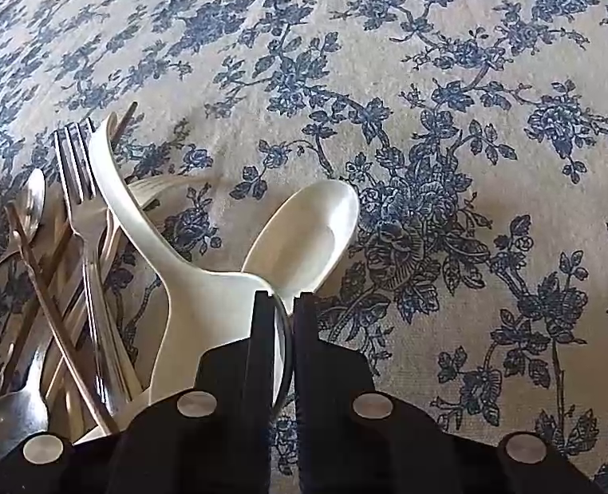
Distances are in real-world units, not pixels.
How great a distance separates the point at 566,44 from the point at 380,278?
168 millimetres

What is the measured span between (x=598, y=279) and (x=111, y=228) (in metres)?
0.20

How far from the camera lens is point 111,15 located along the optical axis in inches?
14.11

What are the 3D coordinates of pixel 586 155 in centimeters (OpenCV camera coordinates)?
(12.0, -3.5, 18.1)

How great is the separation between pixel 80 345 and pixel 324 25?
0.22m

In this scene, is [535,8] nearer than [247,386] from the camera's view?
No

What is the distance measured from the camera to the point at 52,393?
174 millimetres

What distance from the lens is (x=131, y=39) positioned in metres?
0.32

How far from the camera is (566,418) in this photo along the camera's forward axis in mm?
132

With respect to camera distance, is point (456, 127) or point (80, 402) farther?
point (456, 127)

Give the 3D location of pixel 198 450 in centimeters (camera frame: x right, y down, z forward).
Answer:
(-1.7, 3.5, 7.7)

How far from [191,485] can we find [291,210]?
0.397ft

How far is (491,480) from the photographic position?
7.0 centimetres

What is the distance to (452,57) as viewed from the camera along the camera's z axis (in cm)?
23.2

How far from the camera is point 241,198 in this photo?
0.21 metres

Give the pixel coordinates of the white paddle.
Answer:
[207,312]

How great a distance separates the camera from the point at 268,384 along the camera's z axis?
0.09 m

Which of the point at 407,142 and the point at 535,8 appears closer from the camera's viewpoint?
the point at 407,142
